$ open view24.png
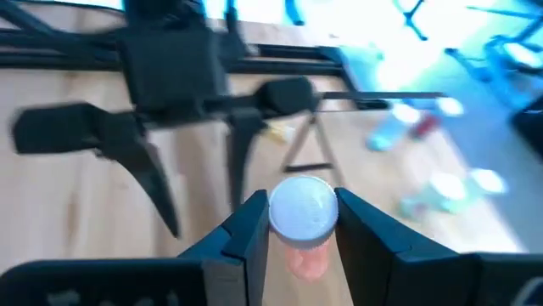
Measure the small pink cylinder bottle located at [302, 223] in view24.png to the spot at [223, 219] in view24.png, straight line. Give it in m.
I get 0.323 m.

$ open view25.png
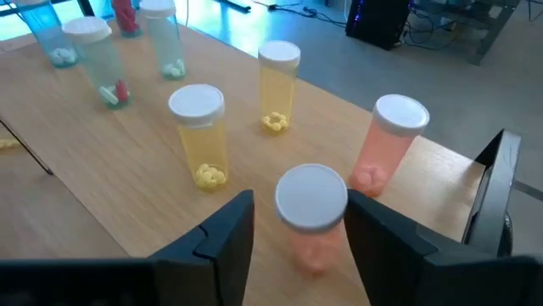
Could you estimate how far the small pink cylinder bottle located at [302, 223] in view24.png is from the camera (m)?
0.091 m from the camera.

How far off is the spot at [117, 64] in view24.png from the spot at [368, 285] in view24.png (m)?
Roughly 0.541 m in a straight line.

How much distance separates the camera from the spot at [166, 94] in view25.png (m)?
Its depth is about 0.237 m.

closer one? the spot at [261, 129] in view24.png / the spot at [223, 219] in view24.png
The spot at [261, 129] in view24.png is in front.

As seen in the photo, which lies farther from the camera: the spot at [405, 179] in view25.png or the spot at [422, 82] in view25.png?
The spot at [422, 82] in view25.png is farther.

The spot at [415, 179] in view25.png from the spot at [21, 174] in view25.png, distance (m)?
My estimate is 0.446 m.

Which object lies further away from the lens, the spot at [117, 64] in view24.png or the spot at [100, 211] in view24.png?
The spot at [117, 64] in view24.png is further.

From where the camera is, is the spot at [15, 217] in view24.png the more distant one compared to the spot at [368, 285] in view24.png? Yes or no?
yes

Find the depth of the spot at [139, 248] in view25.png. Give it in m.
Roughly 0.144 m from the viewpoint.

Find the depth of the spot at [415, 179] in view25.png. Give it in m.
Looks like 0.187 m.

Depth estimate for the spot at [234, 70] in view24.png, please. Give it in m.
Looks like 0.558 m.

